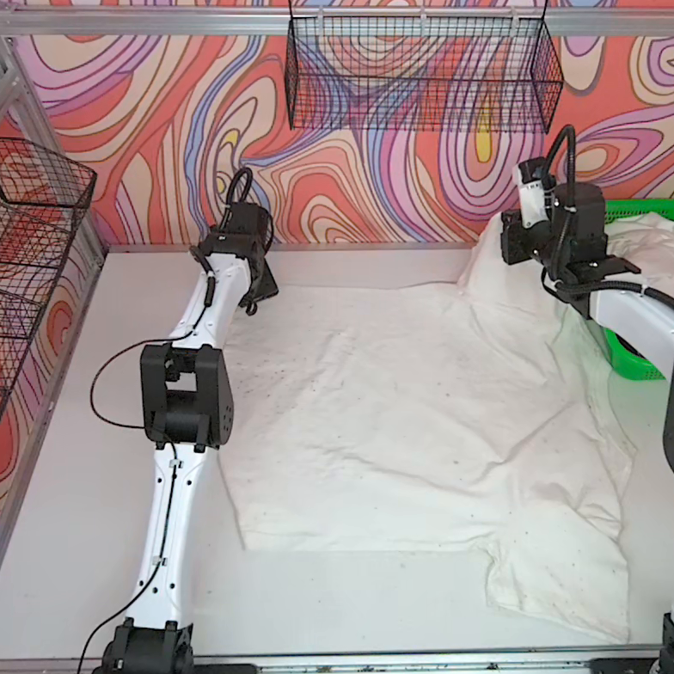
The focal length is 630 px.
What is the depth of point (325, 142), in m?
1.111
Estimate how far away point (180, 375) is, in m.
0.763
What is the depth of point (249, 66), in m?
1.004
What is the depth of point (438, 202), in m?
1.223
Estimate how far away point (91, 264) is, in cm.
126.6
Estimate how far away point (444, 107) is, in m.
1.069
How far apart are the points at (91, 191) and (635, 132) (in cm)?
89.3
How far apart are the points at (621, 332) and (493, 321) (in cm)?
37.8
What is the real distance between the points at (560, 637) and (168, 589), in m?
0.481
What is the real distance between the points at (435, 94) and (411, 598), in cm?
77.5
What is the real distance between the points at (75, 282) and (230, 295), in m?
0.540
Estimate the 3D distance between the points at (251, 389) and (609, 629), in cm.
61.2
